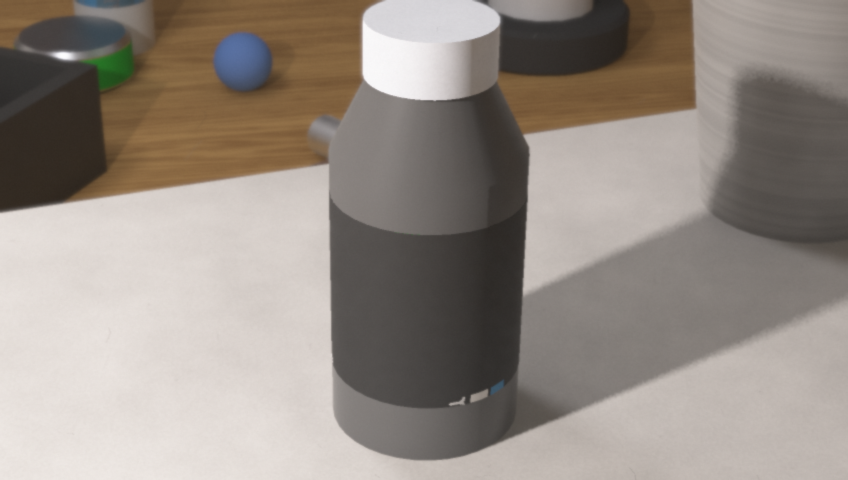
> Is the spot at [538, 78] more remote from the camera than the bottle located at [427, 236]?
yes
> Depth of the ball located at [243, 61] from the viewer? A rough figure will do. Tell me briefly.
Roughly 109 cm from the viewpoint.
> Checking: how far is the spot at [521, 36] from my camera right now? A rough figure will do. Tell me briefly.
Roughly 114 cm from the viewpoint.
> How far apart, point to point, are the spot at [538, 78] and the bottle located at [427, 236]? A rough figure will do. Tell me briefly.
Best guess: 83 cm.
